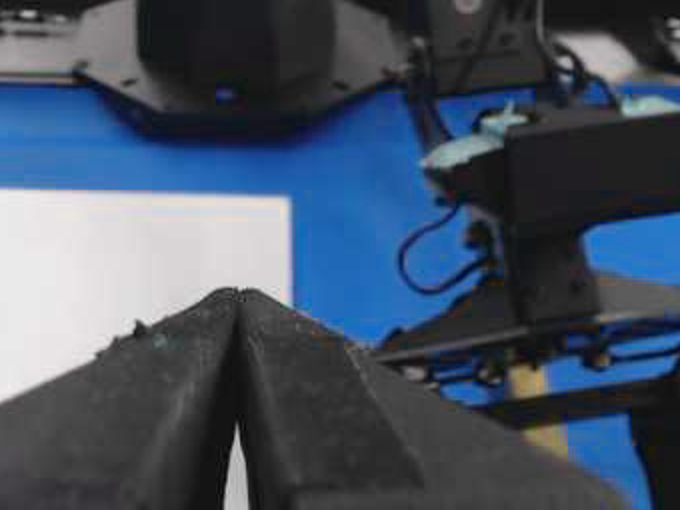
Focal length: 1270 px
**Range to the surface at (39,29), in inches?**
33.1

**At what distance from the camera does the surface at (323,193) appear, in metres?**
0.684

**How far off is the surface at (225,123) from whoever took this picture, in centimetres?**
72.2

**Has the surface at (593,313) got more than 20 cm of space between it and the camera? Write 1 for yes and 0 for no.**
1

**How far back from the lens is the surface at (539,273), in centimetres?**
41.1

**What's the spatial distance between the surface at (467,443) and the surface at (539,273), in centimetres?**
34.1

